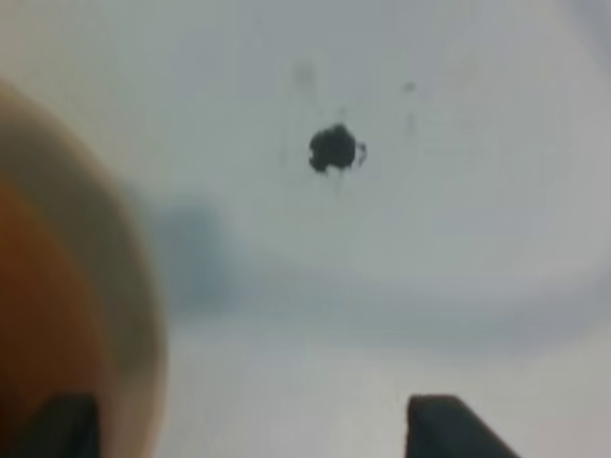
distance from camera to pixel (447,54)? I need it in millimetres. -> Its depth is about 200 mm.
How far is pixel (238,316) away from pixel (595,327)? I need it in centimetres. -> Looks like 7.4 cm.
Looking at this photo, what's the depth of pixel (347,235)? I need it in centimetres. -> Approximately 19.7 cm.
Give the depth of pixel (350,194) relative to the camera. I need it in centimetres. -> Looks like 19.7 cm.
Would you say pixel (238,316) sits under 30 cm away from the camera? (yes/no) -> yes
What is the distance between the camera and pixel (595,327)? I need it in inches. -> Approximately 8.3 in.
